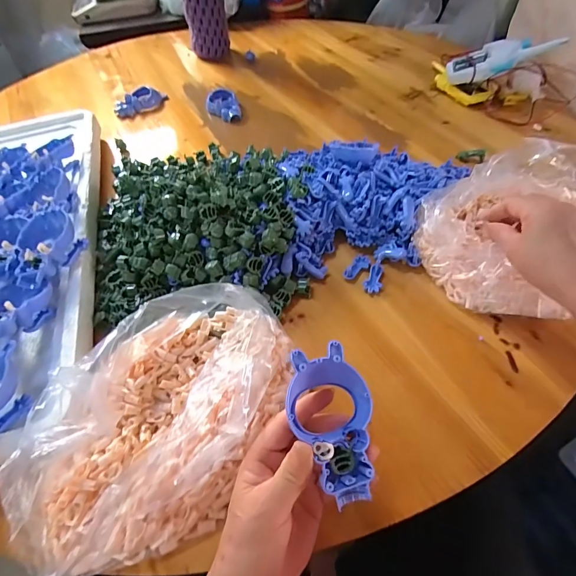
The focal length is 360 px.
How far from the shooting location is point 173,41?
38.04 inches

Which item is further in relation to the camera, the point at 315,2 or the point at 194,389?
the point at 315,2

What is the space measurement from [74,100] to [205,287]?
754 millimetres

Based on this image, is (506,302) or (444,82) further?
(444,82)

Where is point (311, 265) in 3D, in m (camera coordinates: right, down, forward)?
(0.026, -0.025, 0.410)

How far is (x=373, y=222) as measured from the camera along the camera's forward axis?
1.426 ft

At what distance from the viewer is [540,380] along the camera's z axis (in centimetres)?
33.1

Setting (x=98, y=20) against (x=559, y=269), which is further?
(x=98, y=20)

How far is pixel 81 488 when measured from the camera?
277mm

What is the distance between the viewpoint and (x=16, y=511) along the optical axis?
0.821ft

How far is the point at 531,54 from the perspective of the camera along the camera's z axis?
58.3 centimetres

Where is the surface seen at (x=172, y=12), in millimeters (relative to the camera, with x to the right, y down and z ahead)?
(-316, -755, 990)

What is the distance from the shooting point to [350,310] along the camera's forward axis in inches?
15.45

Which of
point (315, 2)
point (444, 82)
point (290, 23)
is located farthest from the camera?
point (315, 2)

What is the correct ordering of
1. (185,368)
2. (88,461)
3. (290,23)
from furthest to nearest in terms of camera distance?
(290,23) > (185,368) > (88,461)

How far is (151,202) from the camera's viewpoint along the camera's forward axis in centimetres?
43.3

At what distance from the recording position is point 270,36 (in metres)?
0.912

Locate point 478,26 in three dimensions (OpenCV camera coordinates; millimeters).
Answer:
(473, -648, 899)

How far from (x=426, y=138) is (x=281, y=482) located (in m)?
0.547

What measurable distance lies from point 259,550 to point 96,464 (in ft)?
0.483

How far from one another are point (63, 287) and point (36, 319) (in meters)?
0.044

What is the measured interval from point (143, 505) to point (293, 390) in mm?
143

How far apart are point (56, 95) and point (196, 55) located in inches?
12.86
